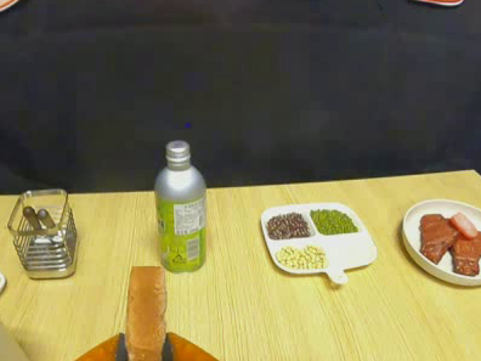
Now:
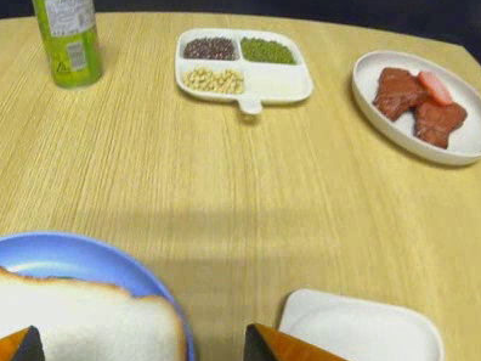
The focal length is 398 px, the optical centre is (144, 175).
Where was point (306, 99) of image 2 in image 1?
[373, 261]
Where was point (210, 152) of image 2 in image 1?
[314, 316]
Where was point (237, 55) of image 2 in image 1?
[311, 229]
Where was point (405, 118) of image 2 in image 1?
[445, 257]
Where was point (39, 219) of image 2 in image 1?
out of view
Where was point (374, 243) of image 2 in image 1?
out of view
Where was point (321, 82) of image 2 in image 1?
[379, 241]
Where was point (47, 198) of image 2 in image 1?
out of view
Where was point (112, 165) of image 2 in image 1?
[244, 339]
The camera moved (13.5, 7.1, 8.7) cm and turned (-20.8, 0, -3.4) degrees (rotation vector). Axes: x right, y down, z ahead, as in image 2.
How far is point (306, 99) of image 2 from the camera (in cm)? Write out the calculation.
Same point in image 1: (373, 261)
Lens distortion: too large to triangulate
Depth by eye ≈ 42.9 cm
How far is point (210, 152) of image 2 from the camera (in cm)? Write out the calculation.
Same point in image 1: (314, 316)
Lens distortion: too large to triangulate
Depth by eye ≈ 37.7 cm
